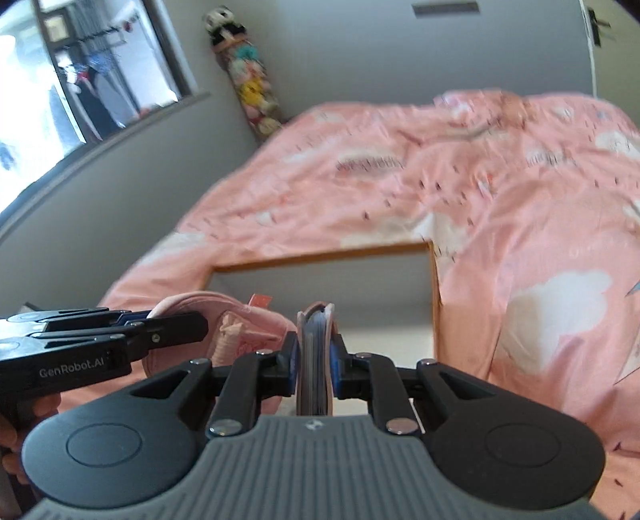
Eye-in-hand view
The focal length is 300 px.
Is the thin pink-covered booklet at (316, 352) less than 6 centimetres from the camera? Answer yes or no.
No
Which one is less deep in the scene, pixel (160, 81) or pixel (130, 160)? Use a full sentence.
Looking at pixel (160, 81) and pixel (130, 160), the camera sits closer to pixel (130, 160).
how far away is pixel (289, 29) from the camera in this shot
Use a full sentence.
Pixel (289, 29) appears at a camera distance of 161 centimetres.
What's the range from the camera to pixel (366, 486)? Use a full sentence.
The distance from the camera to pixel (366, 486) is 4 centimetres.
Using depth, how far is pixel (130, 160) from the thin pink-covered booklet at (316, 352)? Use a full sentence.
As the crow flies, pixel (130, 160) to the thin pink-covered booklet at (316, 352) is 174 centimetres.
Does pixel (257, 25) lie farther from the camera than pixel (436, 308)? Answer yes or no.
Yes
